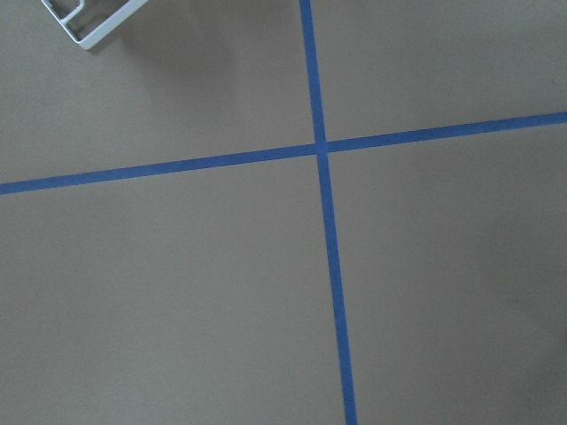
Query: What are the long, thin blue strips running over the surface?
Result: Strips of blue tape
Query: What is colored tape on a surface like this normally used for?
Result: Marking out areas
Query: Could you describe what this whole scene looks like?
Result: A plain grey-brown surface is divided by two blue lines that cross each other. Part of a white object with straight edges pokes in at the top left. The rest of the surface is empty, with some soft shadows.
Query: How far is the blue tape cross at (321, 148) located from the surface at (287, 400) in m?
Result: 0.223
Query: Where along the depth axis is the blue tape cross at (321, 148), counting from the camera in m?
Result: 0.364
Query: dist the surface at (108, 88) to the surface at (465, 265) in m?
Result: 0.351
